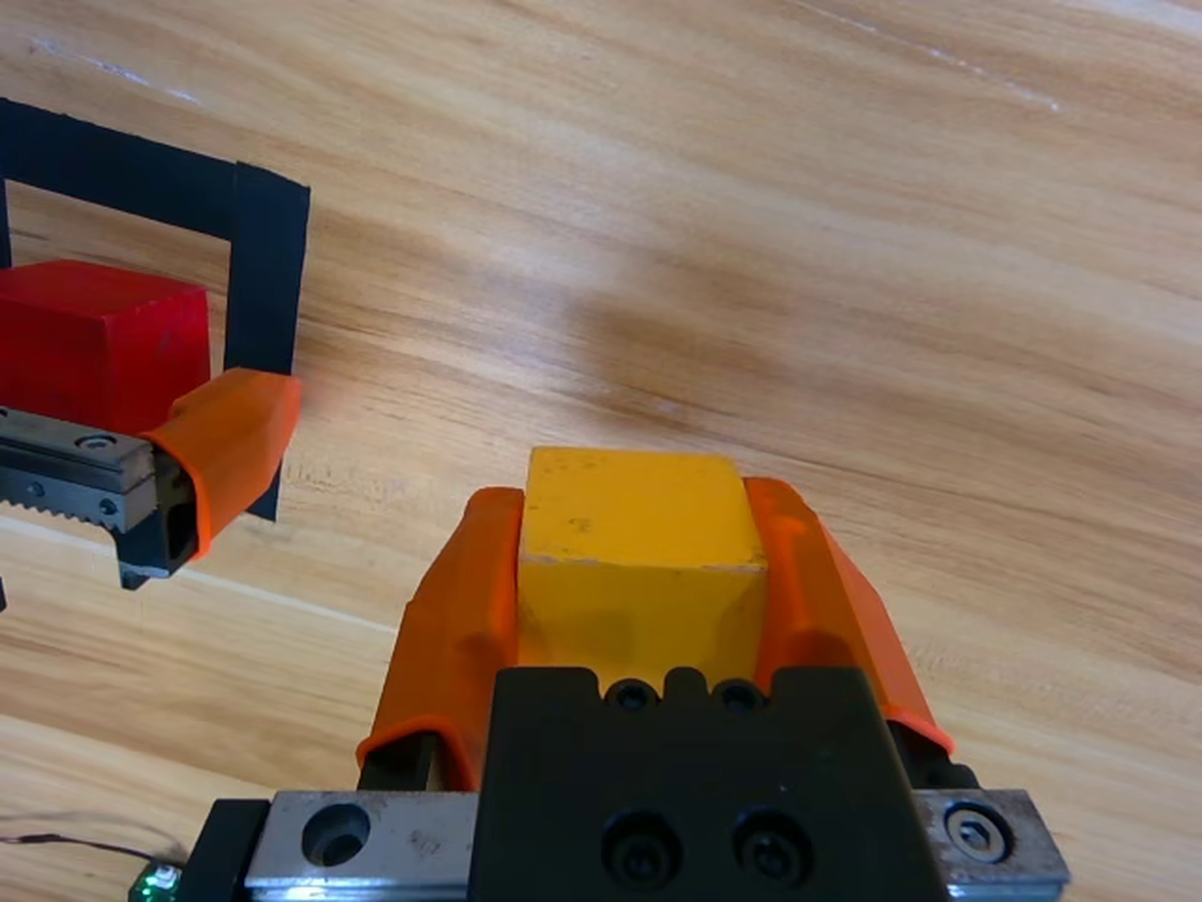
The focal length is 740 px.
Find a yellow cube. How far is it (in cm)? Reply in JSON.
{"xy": [641, 562], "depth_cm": 11.8}
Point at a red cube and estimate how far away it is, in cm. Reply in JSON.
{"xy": [102, 342], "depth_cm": 16.6}
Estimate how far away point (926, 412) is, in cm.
19.6
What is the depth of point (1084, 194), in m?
0.171
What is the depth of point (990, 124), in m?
0.167
